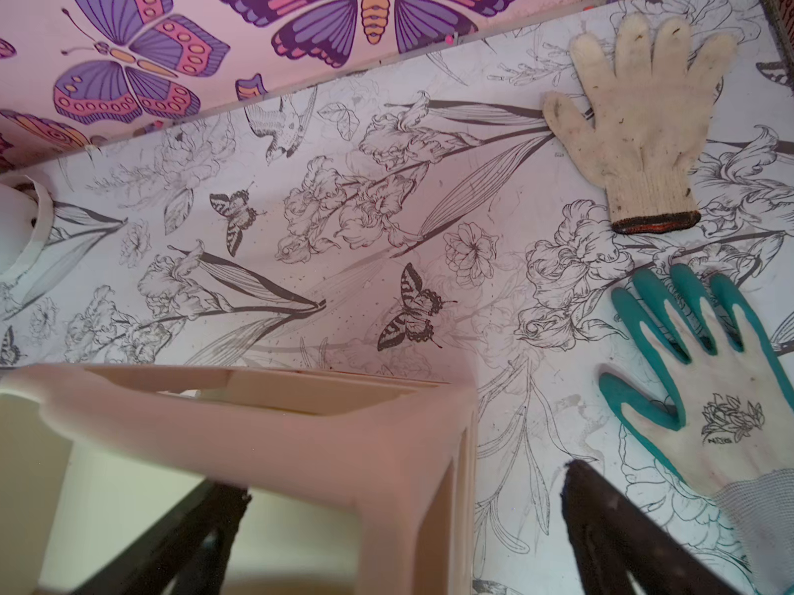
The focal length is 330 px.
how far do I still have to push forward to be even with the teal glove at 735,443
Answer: 116 mm
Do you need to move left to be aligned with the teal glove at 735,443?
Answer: No
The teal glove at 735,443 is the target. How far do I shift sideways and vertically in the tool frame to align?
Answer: Right 248 mm, down 118 mm
